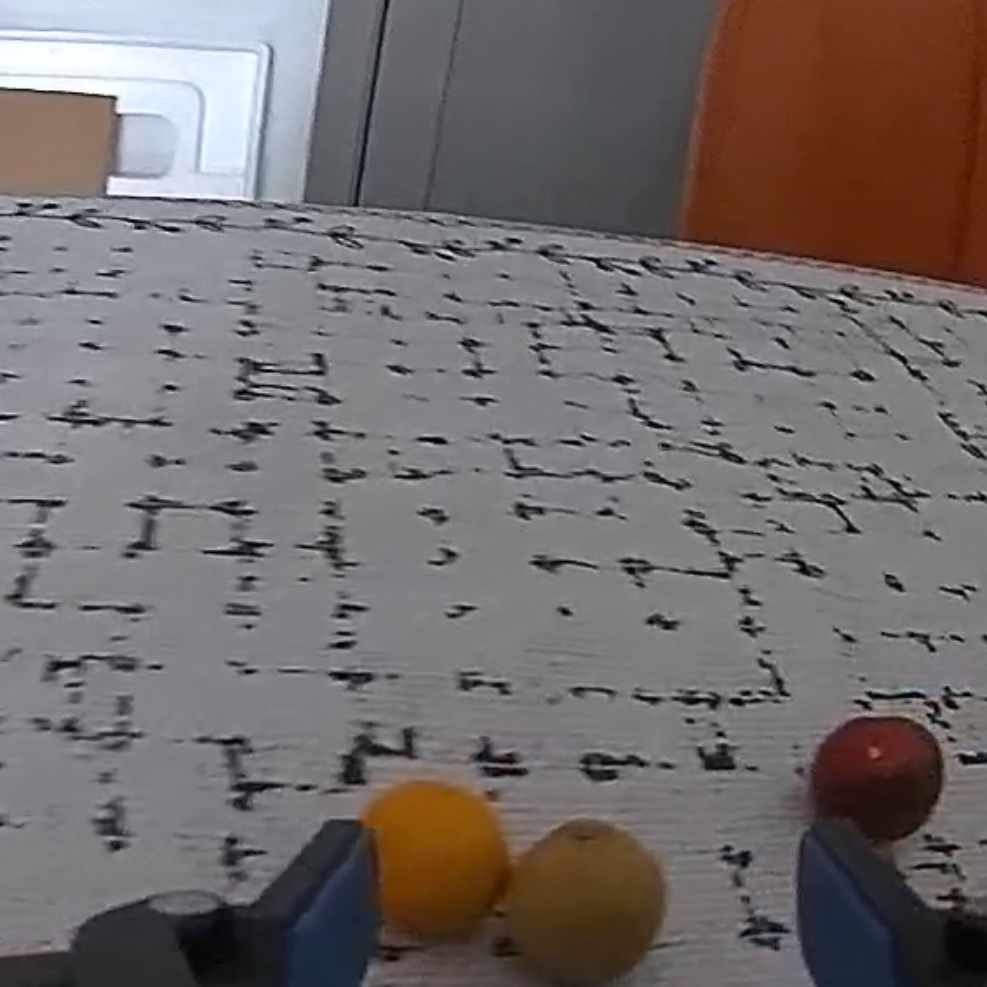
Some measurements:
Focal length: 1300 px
The width across the small round brownish-green fruit @ [584, 906] works out to 1.0 inches.
The straight-line distance between the small red fruit @ [883, 765] and the small round brownish-green fruit @ [584, 906] is 2.7 inches.
